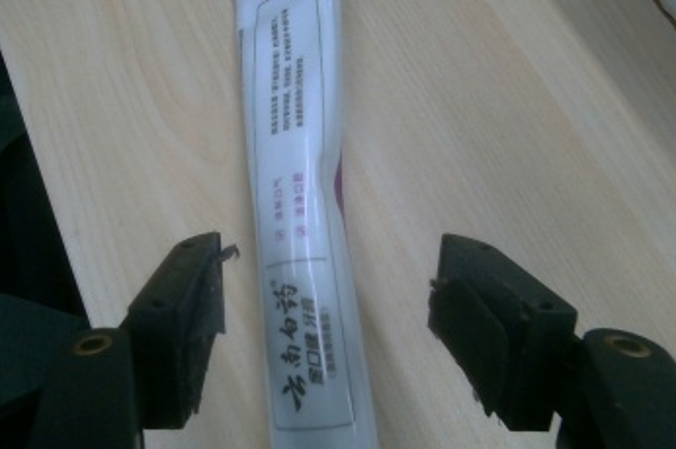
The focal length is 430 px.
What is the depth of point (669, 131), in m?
0.163
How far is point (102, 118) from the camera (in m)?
0.164
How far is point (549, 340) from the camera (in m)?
0.067
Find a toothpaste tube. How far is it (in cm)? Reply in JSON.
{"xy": [301, 243], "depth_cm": 11.9}
